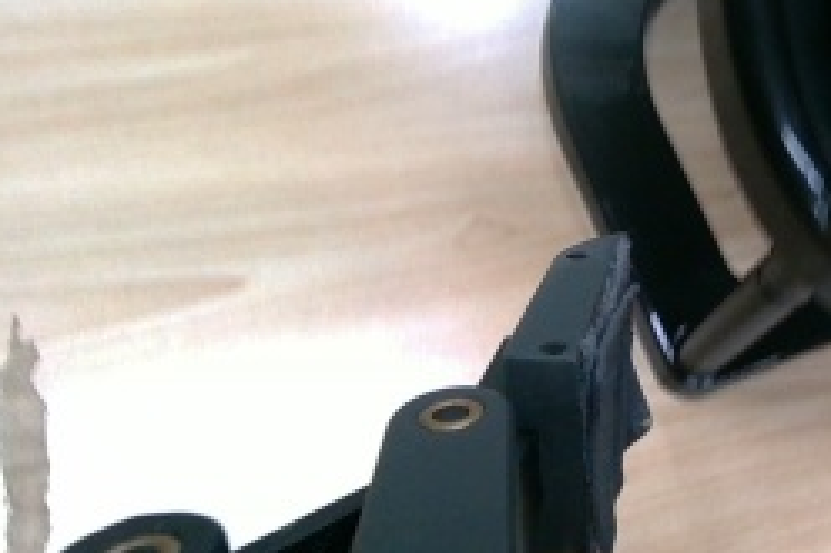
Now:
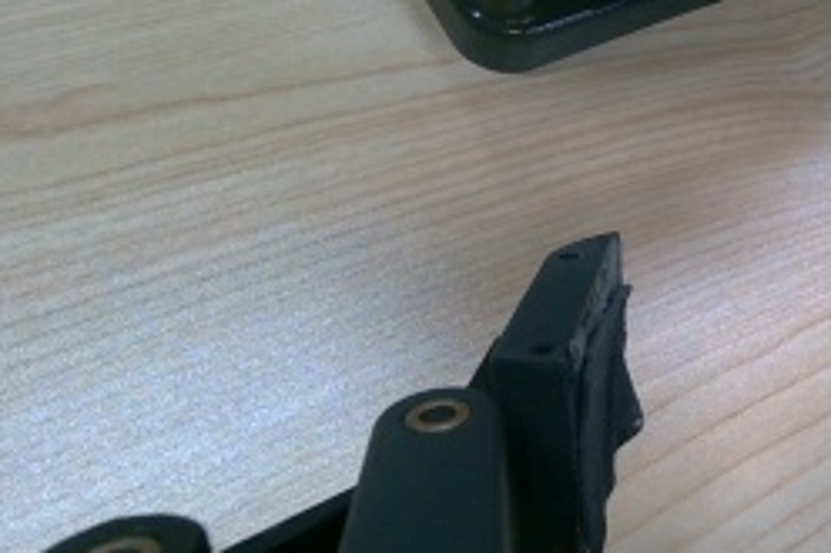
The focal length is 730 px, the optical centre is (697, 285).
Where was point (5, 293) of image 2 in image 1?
hidden
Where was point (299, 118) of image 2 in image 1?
hidden
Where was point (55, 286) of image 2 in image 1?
hidden
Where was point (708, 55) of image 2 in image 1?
[811, 390]
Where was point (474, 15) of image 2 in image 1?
[677, 369]
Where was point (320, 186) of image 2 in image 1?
hidden
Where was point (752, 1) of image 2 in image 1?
out of view
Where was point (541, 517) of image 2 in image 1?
on the gripper
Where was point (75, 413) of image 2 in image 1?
out of view
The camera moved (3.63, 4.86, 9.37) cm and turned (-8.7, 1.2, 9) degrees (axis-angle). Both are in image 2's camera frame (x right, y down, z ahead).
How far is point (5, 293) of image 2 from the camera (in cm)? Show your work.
In image 1: hidden, so can't triangulate
Estimated depth ≈ 11.9 cm
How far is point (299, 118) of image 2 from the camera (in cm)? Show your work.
In image 1: hidden, so can't triangulate
Estimated depth ≈ 14.3 cm
